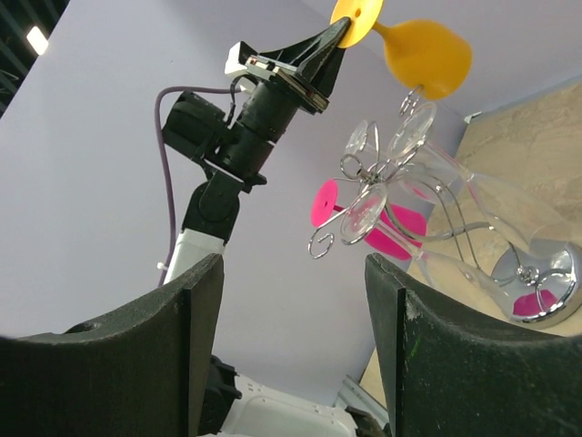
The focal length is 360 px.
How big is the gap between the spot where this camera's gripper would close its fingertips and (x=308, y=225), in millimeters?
686

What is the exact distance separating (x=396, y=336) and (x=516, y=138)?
0.78 m

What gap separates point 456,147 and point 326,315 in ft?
1.87

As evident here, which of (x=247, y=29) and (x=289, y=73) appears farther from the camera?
(x=247, y=29)

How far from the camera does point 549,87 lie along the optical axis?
0.72 meters

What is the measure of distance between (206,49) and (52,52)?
0.31 metres

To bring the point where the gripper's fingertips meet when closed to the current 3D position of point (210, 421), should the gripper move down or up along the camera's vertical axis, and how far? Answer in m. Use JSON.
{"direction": "down", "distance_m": 0.225}

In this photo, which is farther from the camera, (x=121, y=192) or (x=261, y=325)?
(x=261, y=325)

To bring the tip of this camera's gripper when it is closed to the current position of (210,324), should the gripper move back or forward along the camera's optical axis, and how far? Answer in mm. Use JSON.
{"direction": "back", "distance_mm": 23}

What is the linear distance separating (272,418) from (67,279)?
513 mm

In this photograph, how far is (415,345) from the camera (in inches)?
3.44

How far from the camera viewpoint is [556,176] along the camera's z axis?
598mm

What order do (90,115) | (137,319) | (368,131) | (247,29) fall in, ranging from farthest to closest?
(247,29), (90,115), (368,131), (137,319)

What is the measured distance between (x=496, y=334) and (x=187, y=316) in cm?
7.6

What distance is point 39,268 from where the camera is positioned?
698mm

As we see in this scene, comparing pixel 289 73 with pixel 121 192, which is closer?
pixel 289 73

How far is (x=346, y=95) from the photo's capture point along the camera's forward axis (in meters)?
0.87

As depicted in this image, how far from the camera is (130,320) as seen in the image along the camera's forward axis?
3.18 inches

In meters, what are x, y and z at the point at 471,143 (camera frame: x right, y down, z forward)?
(0.426, -0.195, 0.866)

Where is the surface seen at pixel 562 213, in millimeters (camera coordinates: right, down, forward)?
(419, -16, 556)

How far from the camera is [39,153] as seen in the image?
701 mm

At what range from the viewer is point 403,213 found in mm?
555

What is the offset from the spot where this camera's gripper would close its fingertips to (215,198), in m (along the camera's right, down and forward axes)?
(-0.093, -0.044, 0.262)

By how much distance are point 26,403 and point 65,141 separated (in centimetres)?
81.7

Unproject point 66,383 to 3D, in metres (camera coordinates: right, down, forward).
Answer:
(-0.035, 0.024, 0.053)

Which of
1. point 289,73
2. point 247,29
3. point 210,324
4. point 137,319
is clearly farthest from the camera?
point 247,29

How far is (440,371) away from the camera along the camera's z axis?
0.07 m
